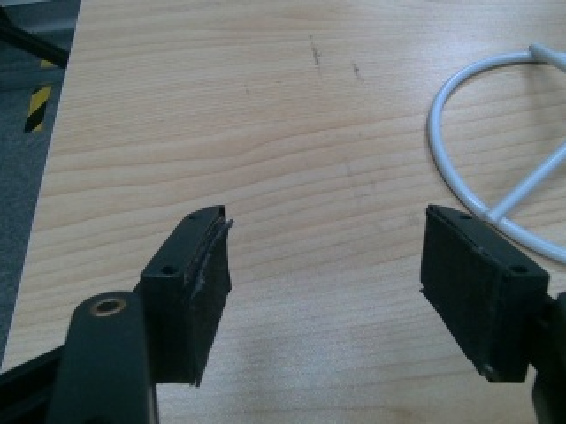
[request] What is the distance between the camera and point (34, 382)? I need it in centimeters. Format: JSON
[reply] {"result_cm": 6.2}
[request] Which of point (458, 288) and point (137, 200) is the camera farther from? Format: JSON
[reply] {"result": "point (137, 200)"}
[request] Give me the range from the camera to point (331, 338). I need it in centimeters. Format: JSON
[reply] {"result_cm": 14.3}
[request] Does the camera see point (184, 133) from a shorter distance than point (2, 228)? Format: JSON
[reply] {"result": true}
